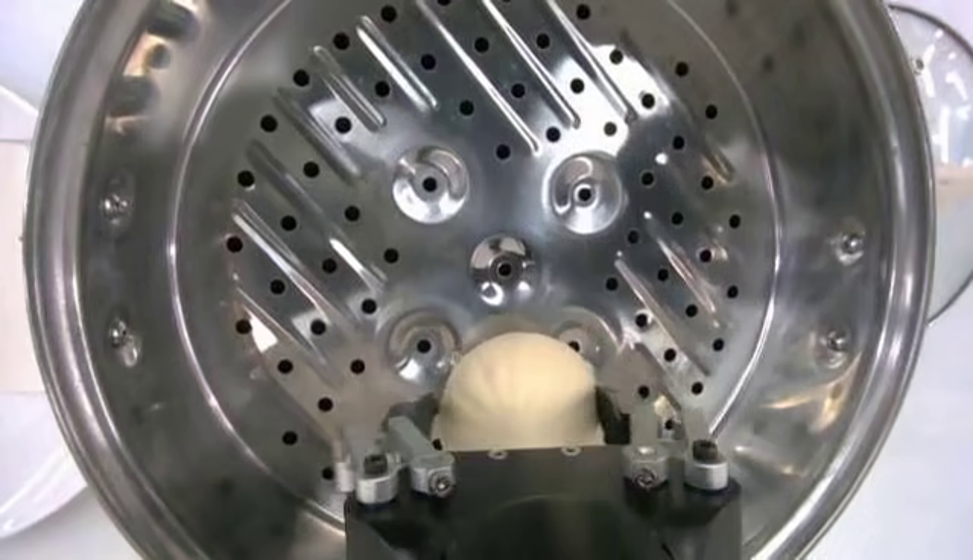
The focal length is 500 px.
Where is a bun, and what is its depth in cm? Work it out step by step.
Position in the image: (517, 394)
Edges: (442, 394), (594, 387)
Size in the image = √((594 − 442)² + (394 − 387)²) = 152 px
Physical size ≈ 7.0 cm
Depth = focal length × physical size / size in the image = 500 × 7.0 / 152 = 23.0 cm
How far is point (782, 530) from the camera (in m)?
0.193
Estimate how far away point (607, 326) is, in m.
0.243
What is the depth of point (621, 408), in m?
0.206
